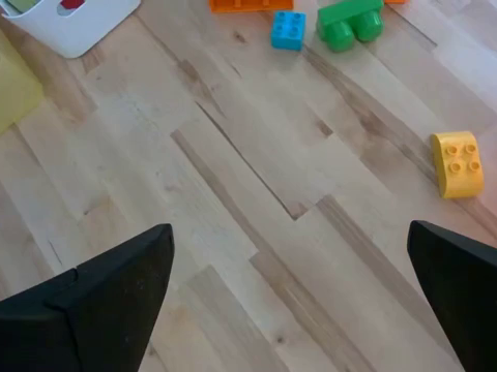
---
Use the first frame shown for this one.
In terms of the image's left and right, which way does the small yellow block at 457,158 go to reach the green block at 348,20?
Left.

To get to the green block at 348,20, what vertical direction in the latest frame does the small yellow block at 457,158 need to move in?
Up.

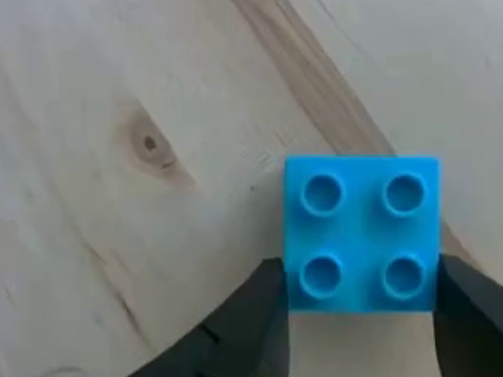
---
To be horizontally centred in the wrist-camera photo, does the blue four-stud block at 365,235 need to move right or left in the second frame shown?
Left.

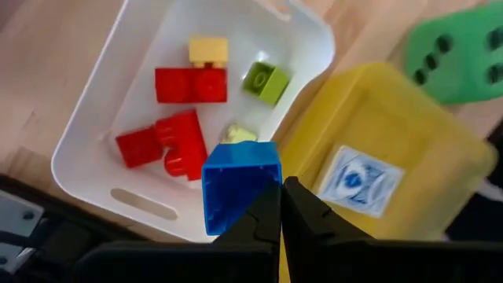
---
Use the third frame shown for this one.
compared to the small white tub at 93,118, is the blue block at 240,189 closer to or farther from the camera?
Closer.

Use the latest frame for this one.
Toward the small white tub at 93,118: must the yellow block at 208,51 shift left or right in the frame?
Left.

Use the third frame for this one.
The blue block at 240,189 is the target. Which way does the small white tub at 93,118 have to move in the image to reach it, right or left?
Right.

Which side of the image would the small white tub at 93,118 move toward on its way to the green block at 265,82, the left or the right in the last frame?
Right.

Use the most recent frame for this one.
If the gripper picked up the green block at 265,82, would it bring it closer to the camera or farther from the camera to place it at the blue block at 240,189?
Closer.

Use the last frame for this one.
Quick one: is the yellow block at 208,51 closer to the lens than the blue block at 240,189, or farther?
Farther.

